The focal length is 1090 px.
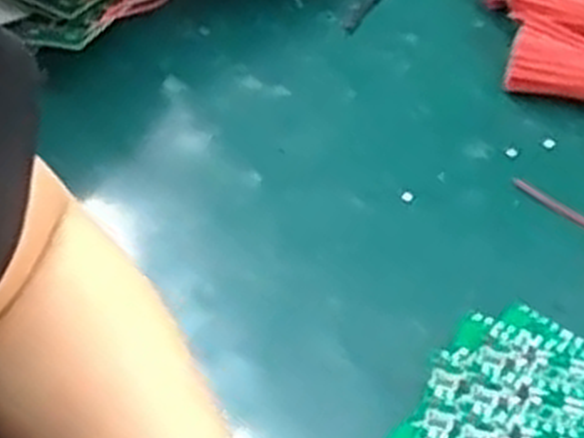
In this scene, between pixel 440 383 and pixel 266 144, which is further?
pixel 266 144

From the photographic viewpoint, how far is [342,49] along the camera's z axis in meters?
0.644

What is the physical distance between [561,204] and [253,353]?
0.577 feet

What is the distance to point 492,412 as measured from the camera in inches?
16.83

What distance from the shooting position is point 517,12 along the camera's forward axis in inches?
23.78

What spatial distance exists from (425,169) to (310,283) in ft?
0.302

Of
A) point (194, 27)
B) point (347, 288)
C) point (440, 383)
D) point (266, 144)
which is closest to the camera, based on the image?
point (440, 383)

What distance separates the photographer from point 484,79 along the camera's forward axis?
622 mm

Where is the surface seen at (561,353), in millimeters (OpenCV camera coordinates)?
(112, 56, 451)

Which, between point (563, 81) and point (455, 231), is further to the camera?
point (563, 81)

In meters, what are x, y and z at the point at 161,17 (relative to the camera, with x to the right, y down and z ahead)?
(-0.077, -0.119, 0.644)

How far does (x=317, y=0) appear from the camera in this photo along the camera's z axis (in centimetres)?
67.1

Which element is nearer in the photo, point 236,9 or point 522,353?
point 522,353

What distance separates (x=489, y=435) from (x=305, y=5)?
33.6cm

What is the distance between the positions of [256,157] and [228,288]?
86mm

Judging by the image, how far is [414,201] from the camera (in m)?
0.548

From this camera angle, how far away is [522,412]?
1.400 ft

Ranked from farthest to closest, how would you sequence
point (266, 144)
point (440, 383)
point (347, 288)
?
point (266, 144)
point (347, 288)
point (440, 383)

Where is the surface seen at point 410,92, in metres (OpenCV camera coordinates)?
(0.067, -0.071, 0.612)

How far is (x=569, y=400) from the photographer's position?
1.413 ft

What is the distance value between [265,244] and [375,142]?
9.1 centimetres

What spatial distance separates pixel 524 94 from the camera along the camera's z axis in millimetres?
612

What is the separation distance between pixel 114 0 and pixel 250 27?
0.268 ft
